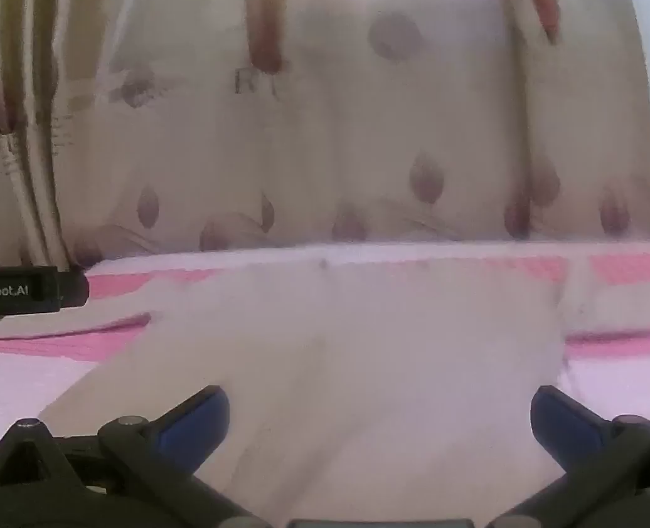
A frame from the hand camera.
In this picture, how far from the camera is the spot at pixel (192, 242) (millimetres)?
Maybe 832 mm.
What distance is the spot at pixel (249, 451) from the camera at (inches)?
Around 12.8 in.
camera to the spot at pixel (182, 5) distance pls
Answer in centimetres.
Its depth is about 69.7 cm.
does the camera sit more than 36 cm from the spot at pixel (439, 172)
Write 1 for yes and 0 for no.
1
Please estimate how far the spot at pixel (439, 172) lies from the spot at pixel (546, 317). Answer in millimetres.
Estimated: 325 mm.
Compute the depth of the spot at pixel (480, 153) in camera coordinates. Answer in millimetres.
Around 671 mm.
